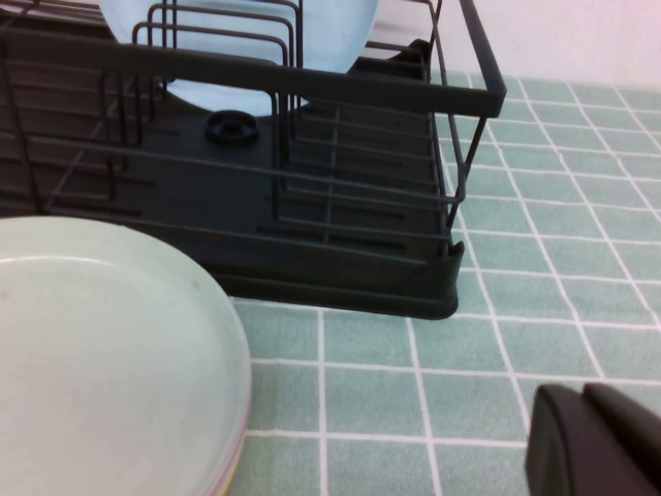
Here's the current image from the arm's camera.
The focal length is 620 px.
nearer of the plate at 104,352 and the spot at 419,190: plate at 104,352
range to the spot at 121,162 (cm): 41.8
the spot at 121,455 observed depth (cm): 27.0
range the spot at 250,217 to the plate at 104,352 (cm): 13.1
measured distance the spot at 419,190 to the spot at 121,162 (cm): 20.8
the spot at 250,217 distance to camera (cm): 39.6
